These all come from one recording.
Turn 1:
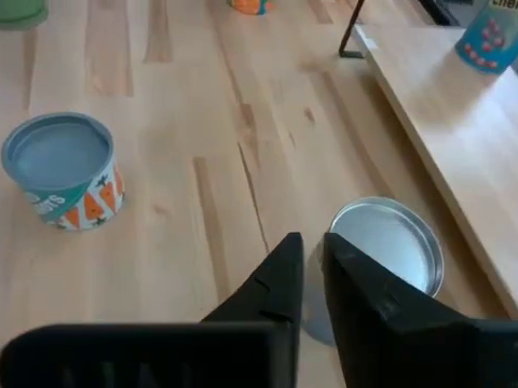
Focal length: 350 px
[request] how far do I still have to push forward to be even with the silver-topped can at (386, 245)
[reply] 7.2 cm or so.
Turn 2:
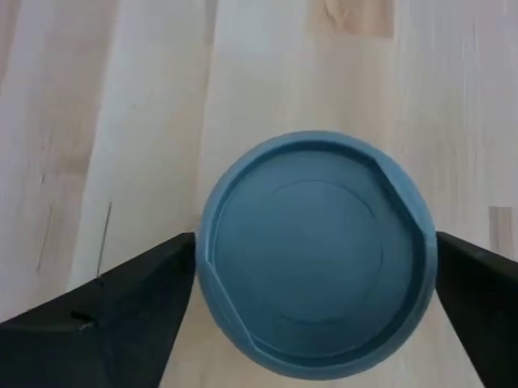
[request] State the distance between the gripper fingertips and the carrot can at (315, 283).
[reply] Estimated at 1.8 cm.
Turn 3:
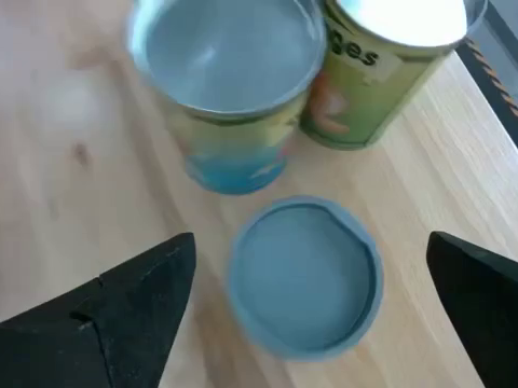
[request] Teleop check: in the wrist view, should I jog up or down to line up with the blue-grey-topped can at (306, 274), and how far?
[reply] 2.5 cm down relative to the gripper axis.
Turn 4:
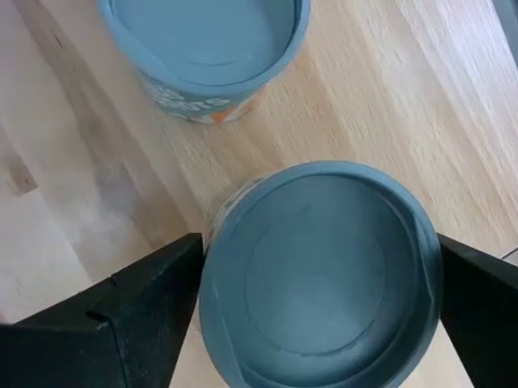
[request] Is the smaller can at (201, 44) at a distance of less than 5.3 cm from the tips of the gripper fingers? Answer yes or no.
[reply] no
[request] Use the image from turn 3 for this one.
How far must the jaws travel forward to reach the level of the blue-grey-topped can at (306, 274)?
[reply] Something like 2.7 cm.
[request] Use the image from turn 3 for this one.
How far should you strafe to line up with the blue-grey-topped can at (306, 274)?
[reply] Something like 0.3 cm left.
